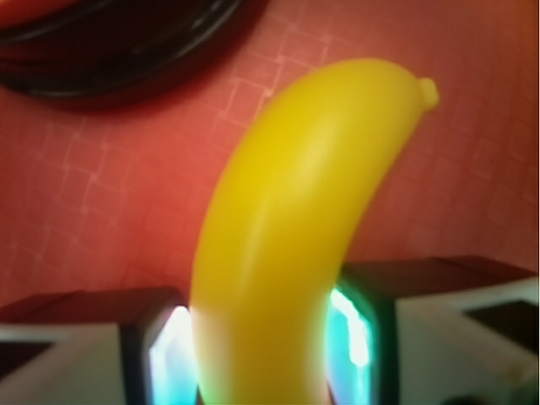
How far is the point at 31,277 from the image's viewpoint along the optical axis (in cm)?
7.7
